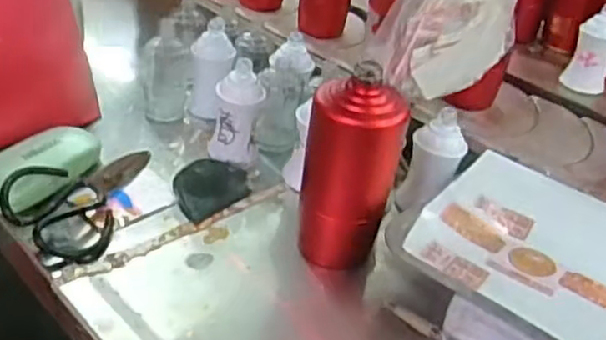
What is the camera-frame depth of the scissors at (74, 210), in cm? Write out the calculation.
Opposite edges: (6, 177), (136, 177)
True span across the line of sight: about 13.0 cm
Apparent span = 136 - 6 = 130 px
Focal length: about 650 px
Distance from the camera = focal length * true span / apparent span = 650 * 13.0 / 130 = 65.0 cm
